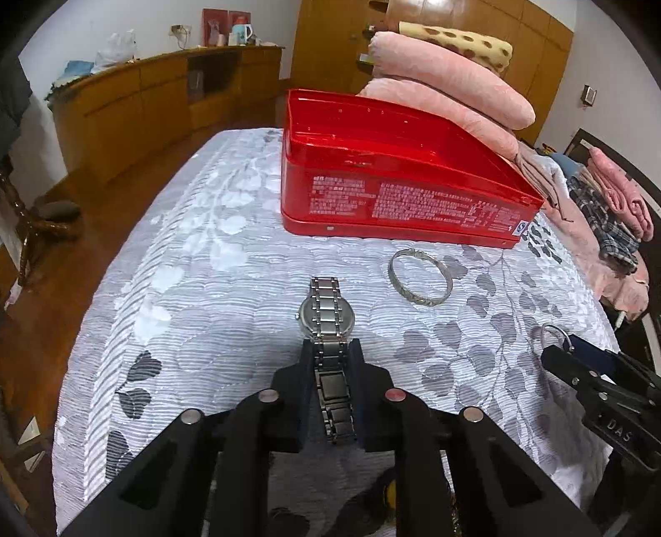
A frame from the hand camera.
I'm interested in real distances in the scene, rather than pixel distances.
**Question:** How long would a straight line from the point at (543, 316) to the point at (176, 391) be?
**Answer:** Approx. 27.9 cm.

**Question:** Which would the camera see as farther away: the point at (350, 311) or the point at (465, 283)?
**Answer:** The point at (465, 283).

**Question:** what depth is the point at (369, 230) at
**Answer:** Approx. 18.5 cm.

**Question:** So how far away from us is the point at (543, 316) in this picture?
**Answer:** Approx. 17.1 cm.

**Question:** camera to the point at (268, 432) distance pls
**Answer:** Approx. 6.1 cm.

